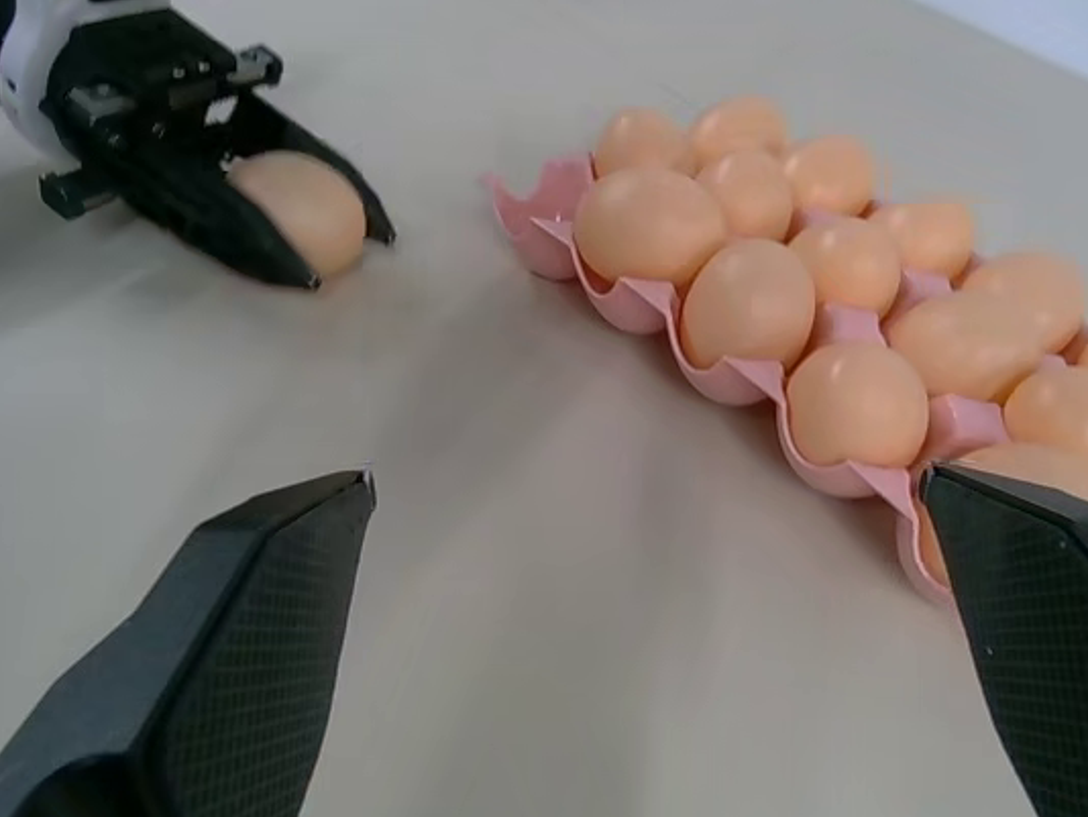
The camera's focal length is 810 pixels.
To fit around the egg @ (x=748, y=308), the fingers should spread 4.0 cm.
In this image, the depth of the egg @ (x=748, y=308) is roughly 24.3 cm.
